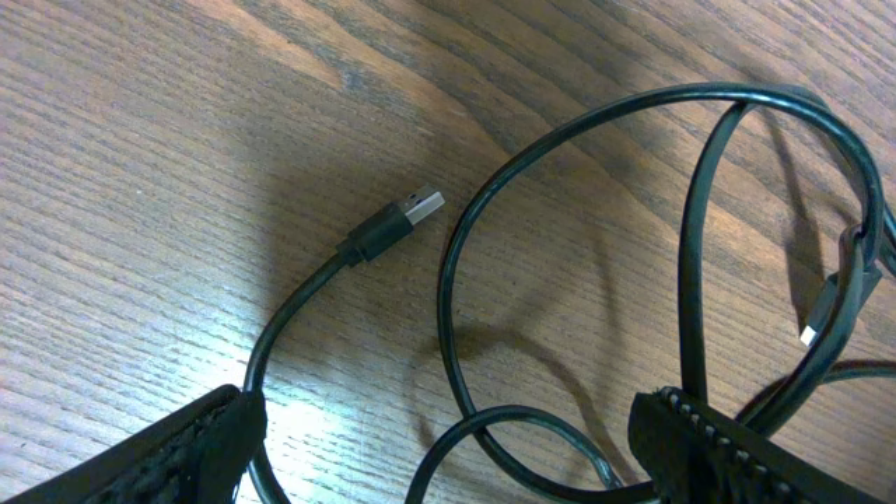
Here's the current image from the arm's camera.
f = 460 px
Q1. Before approaching the small USB plug near (394, 221), how far must I move horizontally and vertically to be lined up? [centimetres]
A1. 1.7 cm left and 1.7 cm up

Q2. How much approach distance remains between the fingertips and the small USB plug near (394, 221)? [centimetres]
A2. about 6.3 cm

